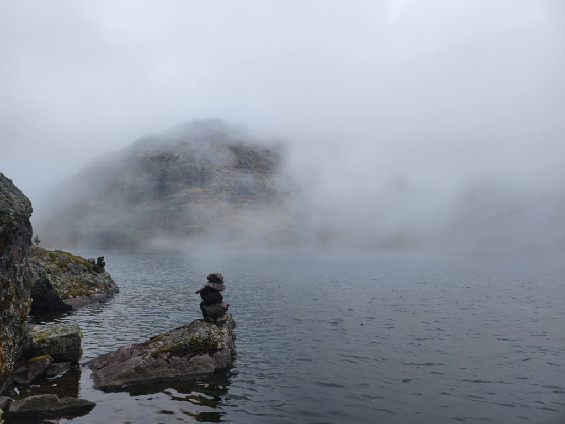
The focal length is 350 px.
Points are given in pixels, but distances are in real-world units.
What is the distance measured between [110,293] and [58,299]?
10.7m

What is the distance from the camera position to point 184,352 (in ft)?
71.2

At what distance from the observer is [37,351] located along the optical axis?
20.9 meters

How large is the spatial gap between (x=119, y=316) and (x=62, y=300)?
24.2 ft

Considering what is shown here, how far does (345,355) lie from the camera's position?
1037 inches

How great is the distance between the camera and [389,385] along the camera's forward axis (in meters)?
20.9

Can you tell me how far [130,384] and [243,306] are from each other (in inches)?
1017

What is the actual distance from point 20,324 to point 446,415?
23029 mm

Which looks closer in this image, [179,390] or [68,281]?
[179,390]

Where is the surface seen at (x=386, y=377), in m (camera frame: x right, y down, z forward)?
(6.59, 10.47, 22.16)

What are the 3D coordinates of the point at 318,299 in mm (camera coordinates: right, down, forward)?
(5330, 13099, 52375)

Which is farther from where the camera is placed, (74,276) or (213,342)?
(74,276)

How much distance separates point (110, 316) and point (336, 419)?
1120 inches

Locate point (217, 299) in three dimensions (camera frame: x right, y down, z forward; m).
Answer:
(-5.04, 6.80, 27.17)

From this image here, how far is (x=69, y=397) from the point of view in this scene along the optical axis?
16.4 m

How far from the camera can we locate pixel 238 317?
38.1 m

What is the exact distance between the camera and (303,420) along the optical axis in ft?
54.2

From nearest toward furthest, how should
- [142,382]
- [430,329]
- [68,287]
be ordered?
1. [142,382]
2. [430,329]
3. [68,287]

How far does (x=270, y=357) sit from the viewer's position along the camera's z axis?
1001 inches

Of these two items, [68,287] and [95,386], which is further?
[68,287]

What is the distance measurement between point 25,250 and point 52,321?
15.7 m

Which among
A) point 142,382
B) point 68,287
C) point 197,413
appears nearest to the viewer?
point 197,413

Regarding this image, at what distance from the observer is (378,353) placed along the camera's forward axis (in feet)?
88.8
